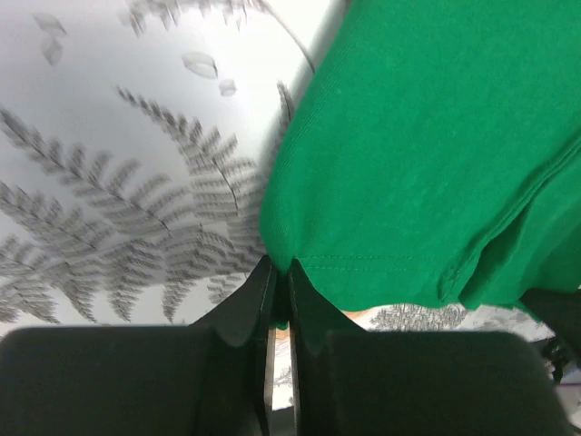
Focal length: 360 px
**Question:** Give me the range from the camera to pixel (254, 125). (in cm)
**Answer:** Close to 10.8 centimetres.

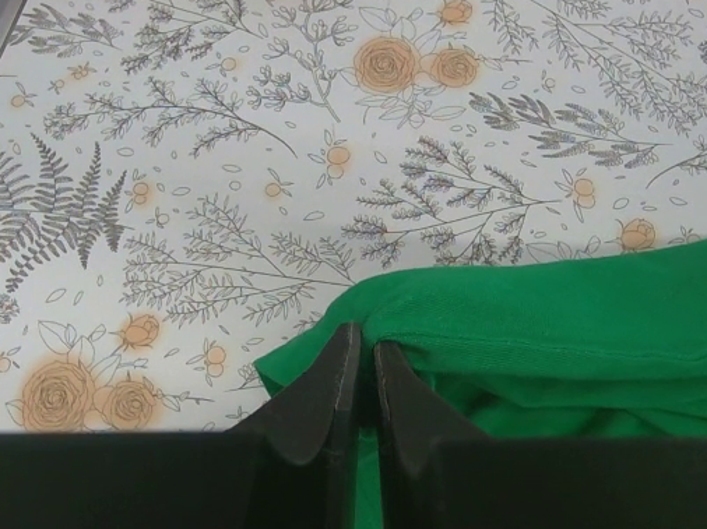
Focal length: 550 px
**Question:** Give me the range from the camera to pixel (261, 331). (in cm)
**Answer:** Close to 29.4 centimetres.

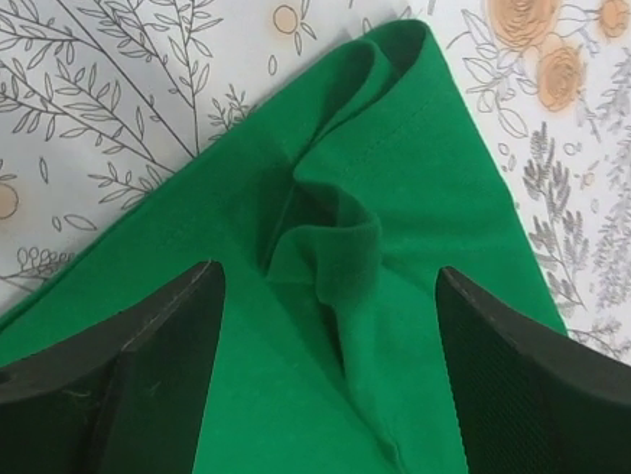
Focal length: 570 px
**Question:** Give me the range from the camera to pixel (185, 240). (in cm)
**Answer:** Close to 18.0 centimetres.

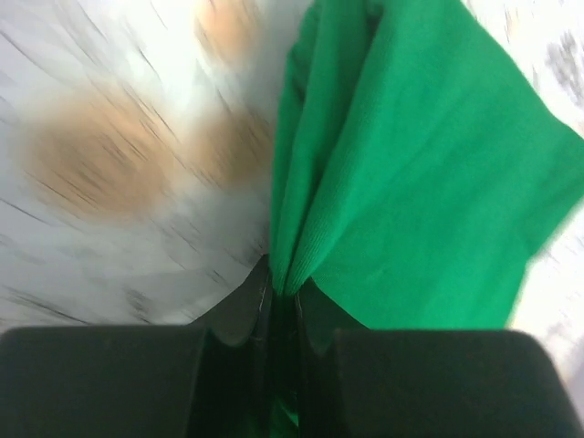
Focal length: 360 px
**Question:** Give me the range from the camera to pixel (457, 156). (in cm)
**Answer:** Close to 18.7 centimetres.

